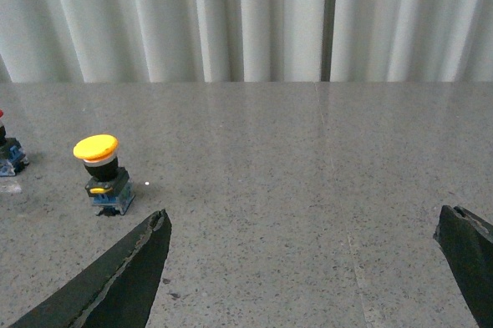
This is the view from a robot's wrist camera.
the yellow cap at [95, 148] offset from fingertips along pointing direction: 18 centimetres
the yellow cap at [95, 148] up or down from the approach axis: Down
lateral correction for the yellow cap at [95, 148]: Left
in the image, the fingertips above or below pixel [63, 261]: Above
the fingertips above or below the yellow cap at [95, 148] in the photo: Below
